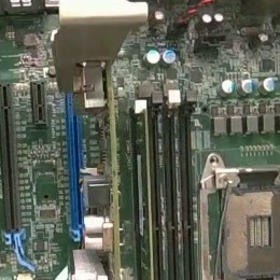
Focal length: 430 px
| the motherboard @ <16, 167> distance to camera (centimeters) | 25.2 |
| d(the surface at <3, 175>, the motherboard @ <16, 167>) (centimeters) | 0.9 |
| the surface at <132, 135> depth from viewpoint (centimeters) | 26.9 |
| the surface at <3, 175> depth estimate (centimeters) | 24.9 |
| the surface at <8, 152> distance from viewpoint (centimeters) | 25.1 |
